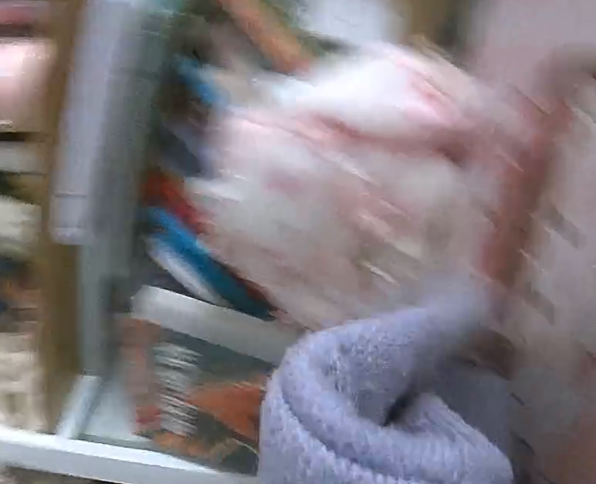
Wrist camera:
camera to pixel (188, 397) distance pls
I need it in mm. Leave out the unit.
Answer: 515
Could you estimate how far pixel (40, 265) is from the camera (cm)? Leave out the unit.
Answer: 49.3
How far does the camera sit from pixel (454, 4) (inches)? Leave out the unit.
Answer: 16.9
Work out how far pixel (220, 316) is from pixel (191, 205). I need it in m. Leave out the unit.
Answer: 0.119
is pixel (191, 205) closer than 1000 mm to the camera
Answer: Yes.
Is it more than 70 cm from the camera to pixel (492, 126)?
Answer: No.
